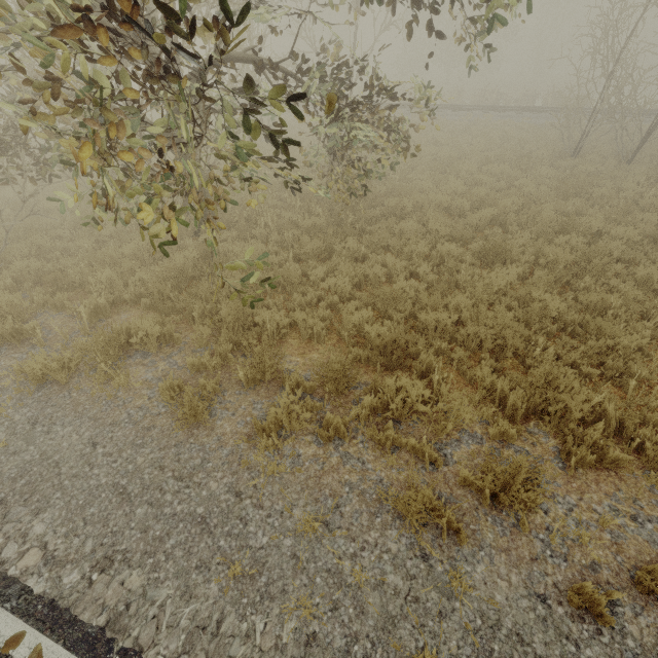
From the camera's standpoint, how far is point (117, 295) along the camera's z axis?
6500mm

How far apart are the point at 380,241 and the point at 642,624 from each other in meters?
7.01

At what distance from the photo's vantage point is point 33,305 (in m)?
6.18

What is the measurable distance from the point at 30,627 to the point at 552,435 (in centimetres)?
558

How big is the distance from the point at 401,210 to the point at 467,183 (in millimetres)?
4289

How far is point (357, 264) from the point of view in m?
7.29

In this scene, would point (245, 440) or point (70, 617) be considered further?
point (245, 440)

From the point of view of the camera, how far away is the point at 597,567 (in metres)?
3.07

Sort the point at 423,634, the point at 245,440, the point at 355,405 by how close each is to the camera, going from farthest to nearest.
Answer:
1. the point at 355,405
2. the point at 245,440
3. the point at 423,634

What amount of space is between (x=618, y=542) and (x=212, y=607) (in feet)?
12.7

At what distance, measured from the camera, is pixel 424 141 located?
53.6ft

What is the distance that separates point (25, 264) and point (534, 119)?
85.0 feet

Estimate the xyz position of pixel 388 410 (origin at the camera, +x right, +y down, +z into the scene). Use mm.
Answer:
(723, 1000, 4023)

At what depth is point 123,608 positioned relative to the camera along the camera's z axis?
284cm

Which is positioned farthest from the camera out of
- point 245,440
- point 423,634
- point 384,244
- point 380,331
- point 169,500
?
point 384,244

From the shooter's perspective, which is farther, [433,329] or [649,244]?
[649,244]

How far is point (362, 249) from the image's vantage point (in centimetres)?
761

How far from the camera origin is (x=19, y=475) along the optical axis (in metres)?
3.78

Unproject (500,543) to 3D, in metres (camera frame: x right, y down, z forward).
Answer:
(1.68, 2.10, 3.22)

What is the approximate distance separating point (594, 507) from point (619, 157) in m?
15.7

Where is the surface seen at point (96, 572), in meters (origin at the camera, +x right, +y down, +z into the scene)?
(-2.16, 2.26, 3.05)

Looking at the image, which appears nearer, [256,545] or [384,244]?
[256,545]
